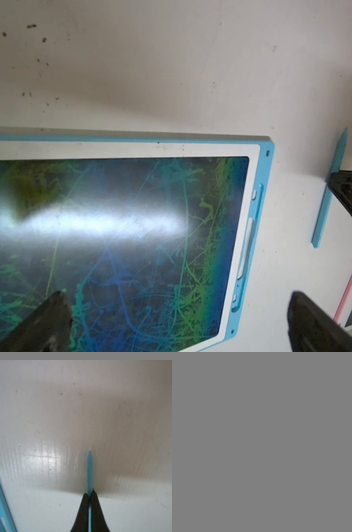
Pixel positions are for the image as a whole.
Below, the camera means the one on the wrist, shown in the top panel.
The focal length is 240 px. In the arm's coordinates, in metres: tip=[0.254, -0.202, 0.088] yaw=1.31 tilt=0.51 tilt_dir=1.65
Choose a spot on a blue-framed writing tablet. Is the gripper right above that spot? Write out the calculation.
Blue-framed writing tablet: at (96, 215)
Going straight down, the gripper lands at: (126, 219)
Offset right in the image ≈ -0.018 m
Offset up in the image ≈ 0.008 m
Image right, in the arm's axes = (cos(yaw), sin(yaw)) = (cos(1.31), sin(1.31)) = (0.258, 0.966)
Image up, in the arm's axes = (-sin(yaw), cos(yaw)) = (-0.966, 0.258)
Move = offset right · image right + offset up · image up = -0.018 · (0.258, 0.966) + 0.008 · (-0.966, 0.258) = (-0.012, -0.015) m
Goal = tip + move = (0.254, -0.202) + (-0.012, -0.015) = (0.242, -0.217) m
Length of the move = √((-0.012)² + (-0.015)²) = 0.019 m
Lined up (within 0.02 m)? 0.019 < 0.02, so yes
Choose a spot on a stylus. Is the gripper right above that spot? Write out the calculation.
Stylus: at (328, 193)
Going straight down, the gripper lands at: (126, 219)
Offset right in the image ≈ 0.205 m
Offset up in the image ≈ -0.020 m, after correcting for the viewing angle (in raw pixels, the point is above the landing spot)
Image right, in the arm's axes = (cos(yaw), sin(yaw)) = (cos(1.31), sin(1.31)) = (0.258, 0.966)
Image up, in the arm's axes = (-sin(yaw), cos(yaw)) = (-0.966, 0.258)
Move = offset right · image right + offset up · image up = 0.205 · (0.258, 0.966) + (-0.020) · (-0.966, 0.258) = (0.072, 0.193) m
Goal = tip + move = (0.254, -0.202) + (0.072, 0.193) = (0.326, -0.009) m
Length of the move = √(0.072² + 0.193²) = 0.206 m
Lined up (within 0.02 m)? 0.206 ≥ 0.02, so no
